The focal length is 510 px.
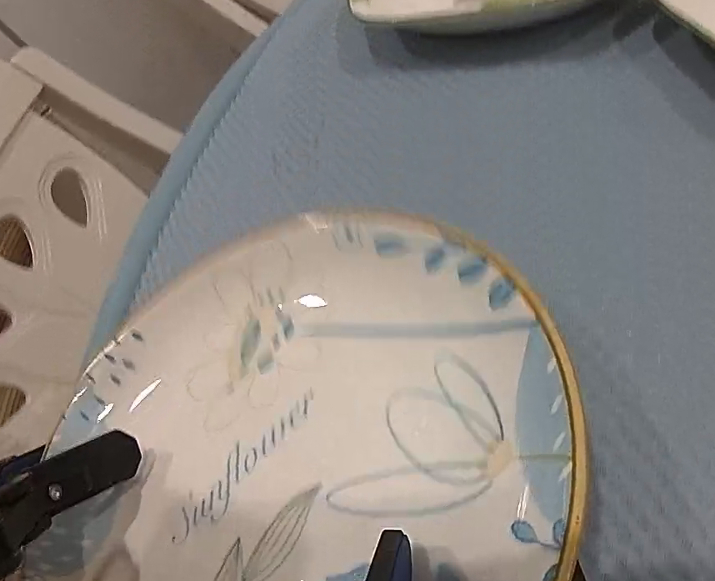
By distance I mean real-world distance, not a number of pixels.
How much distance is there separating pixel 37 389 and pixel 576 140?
378mm

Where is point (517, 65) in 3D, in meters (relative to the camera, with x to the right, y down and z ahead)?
(0.073, -0.118, 0.235)

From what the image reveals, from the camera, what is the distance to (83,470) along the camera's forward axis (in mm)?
168

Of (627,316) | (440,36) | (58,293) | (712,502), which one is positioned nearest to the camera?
(712,502)

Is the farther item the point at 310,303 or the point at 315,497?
the point at 310,303

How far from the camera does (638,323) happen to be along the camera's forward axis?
14.9 centimetres

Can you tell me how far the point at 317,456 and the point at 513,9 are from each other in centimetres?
22.3

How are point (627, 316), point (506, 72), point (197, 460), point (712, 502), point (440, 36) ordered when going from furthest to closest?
point (440, 36) → point (506, 72) → point (197, 460) → point (627, 316) → point (712, 502)

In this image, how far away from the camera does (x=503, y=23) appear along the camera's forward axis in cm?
23.5

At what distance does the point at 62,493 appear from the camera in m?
0.159

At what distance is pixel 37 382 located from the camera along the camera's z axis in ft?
1.087

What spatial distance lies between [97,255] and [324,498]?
332mm

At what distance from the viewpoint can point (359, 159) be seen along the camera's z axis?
0.247 metres

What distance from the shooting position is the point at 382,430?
0.146 m

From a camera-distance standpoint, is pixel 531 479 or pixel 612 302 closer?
pixel 531 479

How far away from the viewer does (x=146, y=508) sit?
0.174m

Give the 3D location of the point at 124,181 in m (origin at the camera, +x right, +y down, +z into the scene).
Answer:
(-0.201, -0.102, 0.405)

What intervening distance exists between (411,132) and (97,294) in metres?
0.280

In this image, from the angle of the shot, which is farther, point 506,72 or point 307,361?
point 506,72

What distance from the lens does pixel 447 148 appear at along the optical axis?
0.224 m

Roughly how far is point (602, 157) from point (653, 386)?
0.322ft

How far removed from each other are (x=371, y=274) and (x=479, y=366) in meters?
0.053

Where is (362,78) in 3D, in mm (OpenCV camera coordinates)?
(-3, -125, 284)
